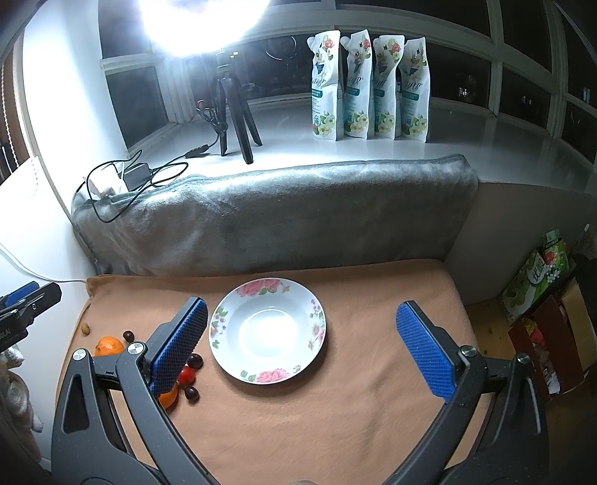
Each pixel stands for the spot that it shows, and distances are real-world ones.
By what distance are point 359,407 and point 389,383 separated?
0.175ft

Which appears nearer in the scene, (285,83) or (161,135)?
(161,135)

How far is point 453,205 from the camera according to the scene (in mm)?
305

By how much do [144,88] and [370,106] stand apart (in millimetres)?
887

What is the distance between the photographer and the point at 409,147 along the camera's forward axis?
379 mm

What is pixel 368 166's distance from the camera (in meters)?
0.304

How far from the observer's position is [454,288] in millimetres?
344

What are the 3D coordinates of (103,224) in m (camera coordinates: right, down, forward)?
(-0.406, -0.024, 0.346)

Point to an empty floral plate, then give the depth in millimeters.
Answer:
(267, 330), 338 millimeters

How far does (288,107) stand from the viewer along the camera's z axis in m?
0.748

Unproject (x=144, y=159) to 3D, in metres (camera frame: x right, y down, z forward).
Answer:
(-0.469, -0.229, 0.552)

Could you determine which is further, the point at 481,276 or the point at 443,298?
the point at 481,276

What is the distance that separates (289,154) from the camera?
1.279ft

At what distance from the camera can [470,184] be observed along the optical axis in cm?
27.8

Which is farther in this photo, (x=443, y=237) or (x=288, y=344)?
(x=443, y=237)

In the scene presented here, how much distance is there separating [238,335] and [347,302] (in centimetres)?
18.6

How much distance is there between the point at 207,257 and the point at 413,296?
0.355 meters

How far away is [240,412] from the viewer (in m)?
0.243
